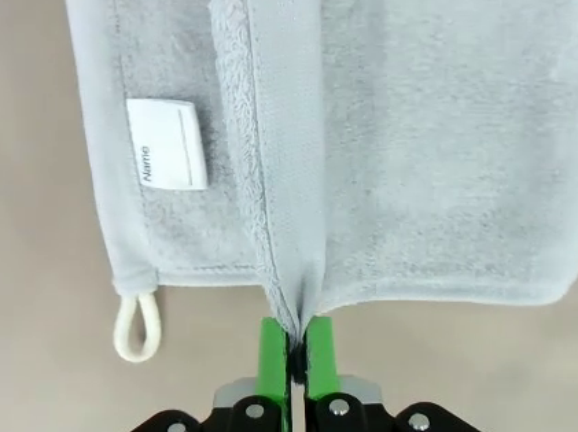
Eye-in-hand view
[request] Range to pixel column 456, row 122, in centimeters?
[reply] 15.2 centimeters
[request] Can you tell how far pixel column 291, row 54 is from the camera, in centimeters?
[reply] 13.5 centimeters
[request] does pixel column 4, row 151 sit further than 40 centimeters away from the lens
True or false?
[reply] false
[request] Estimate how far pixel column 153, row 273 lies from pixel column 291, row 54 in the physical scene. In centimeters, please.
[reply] 9.8 centimeters
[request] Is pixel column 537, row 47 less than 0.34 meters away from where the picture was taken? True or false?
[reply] true
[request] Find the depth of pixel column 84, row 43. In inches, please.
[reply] 5.8 inches
